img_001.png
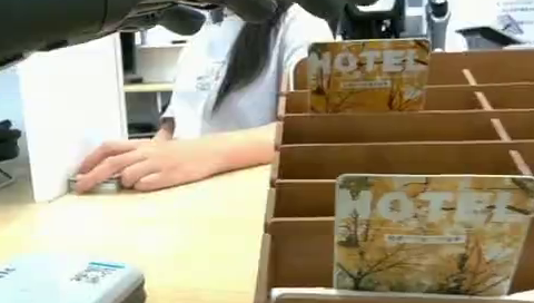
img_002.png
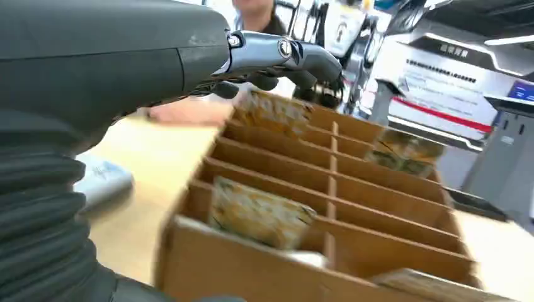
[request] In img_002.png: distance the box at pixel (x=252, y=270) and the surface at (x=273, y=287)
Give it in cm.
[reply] 1.6
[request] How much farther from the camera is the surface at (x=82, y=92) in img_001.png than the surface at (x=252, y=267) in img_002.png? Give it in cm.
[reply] 38.6
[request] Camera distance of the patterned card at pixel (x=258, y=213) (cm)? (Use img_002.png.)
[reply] 15.0
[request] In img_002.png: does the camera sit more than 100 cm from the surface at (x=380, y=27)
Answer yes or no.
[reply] yes
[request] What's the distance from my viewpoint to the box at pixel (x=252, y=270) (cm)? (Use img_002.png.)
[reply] 15.6
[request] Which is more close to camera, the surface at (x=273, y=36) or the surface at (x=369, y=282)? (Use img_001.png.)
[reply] surface at (x=369, y=282)
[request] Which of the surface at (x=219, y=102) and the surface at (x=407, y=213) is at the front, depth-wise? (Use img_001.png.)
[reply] surface at (x=407, y=213)
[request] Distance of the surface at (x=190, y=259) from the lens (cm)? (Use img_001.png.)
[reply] 33.4
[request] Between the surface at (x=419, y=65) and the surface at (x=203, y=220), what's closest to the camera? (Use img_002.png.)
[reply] surface at (x=203, y=220)
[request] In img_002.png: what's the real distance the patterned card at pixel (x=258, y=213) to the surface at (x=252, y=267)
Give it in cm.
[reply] 3.4
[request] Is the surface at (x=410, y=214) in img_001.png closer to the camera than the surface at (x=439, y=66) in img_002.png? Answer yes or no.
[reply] yes
